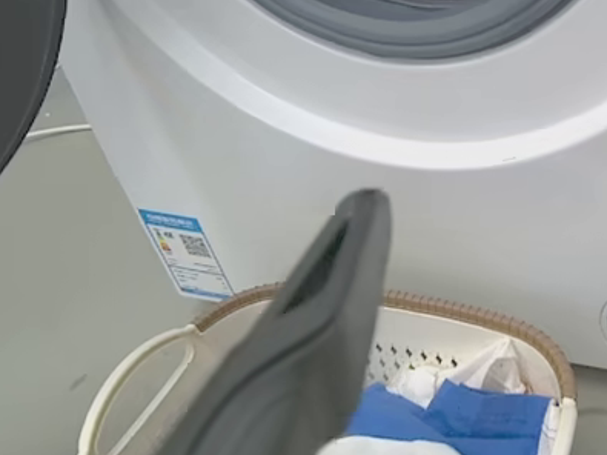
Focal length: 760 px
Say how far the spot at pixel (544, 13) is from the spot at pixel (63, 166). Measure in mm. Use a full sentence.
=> distance from the spot at pixel (544, 13) to the spot at pixel (63, 166) is roughly 885 mm
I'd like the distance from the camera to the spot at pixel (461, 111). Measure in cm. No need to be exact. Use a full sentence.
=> The z-distance from the camera to the spot at pixel (461, 111) is 52 cm.
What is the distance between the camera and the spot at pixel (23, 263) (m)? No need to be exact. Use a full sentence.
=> The spot at pixel (23, 263) is at a depth of 1.03 m.
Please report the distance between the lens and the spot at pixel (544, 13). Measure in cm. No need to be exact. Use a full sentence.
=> The distance from the camera to the spot at pixel (544, 13) is 44 cm.
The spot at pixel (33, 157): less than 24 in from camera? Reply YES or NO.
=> NO
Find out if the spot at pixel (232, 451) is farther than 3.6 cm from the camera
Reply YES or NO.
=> YES
